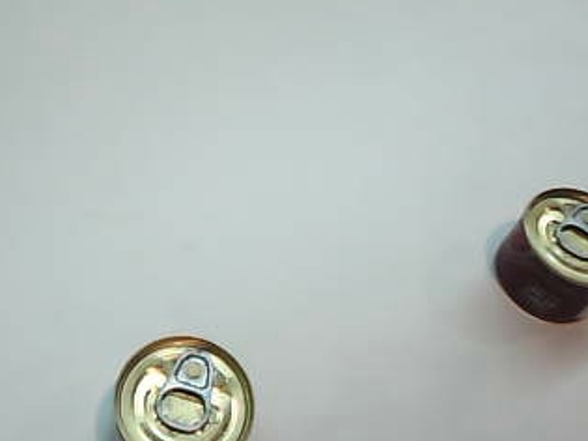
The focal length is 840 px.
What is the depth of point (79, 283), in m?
0.397
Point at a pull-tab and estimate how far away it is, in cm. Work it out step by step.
Pixel: (185, 395)
Edges: (180, 430), (188, 352)
Size in the image = √((188 - 180)² + (430 - 352)²) = 78 px
Real size ≈ 3.1 cm
Depth = focal length × real size / size in the image = 840 × 3.1 / 78 = 33.4 cm
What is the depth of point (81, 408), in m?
0.361
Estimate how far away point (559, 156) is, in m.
0.486
